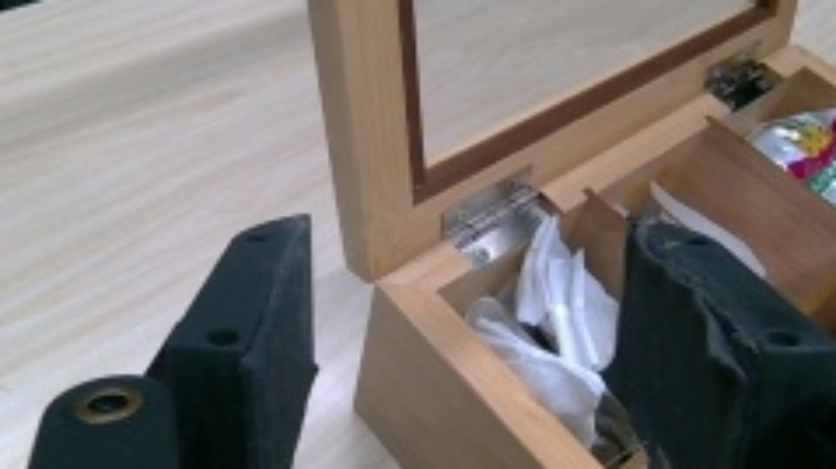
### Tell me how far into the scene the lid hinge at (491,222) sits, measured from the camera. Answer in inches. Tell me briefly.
9.1 in, roughly.

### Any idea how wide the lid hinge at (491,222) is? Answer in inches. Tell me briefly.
Somewhere near 0.7 in.

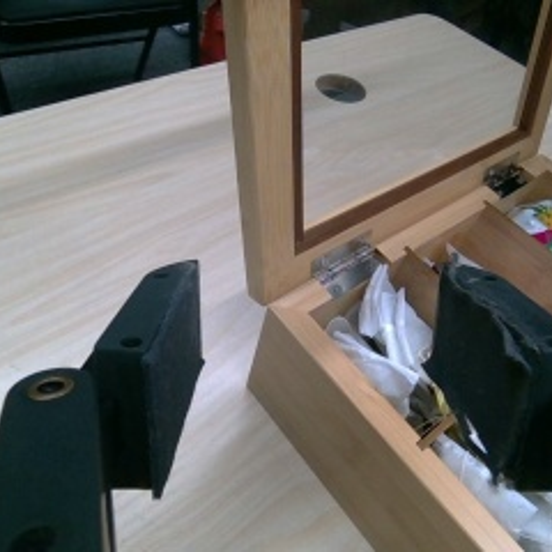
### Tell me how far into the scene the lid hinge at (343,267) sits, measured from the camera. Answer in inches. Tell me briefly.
9.1 in, roughly.

